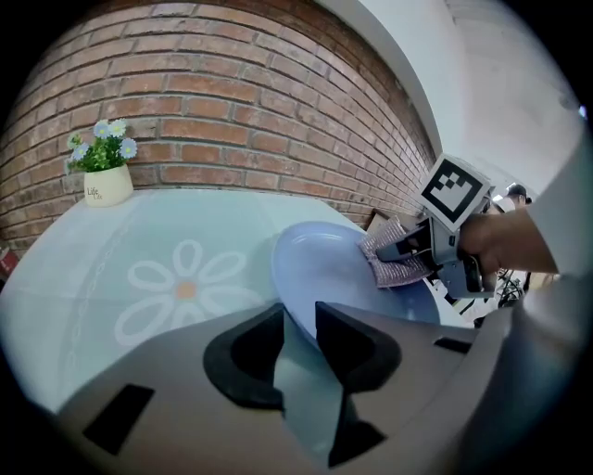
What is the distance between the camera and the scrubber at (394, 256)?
18.7 centimetres
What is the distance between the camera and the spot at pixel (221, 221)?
23.3 centimetres
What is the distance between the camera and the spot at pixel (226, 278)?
14.1 centimetres
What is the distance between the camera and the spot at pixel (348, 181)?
60.1 centimetres
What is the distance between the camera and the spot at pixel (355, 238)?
23.2 centimetres
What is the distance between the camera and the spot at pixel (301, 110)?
34.0 centimetres
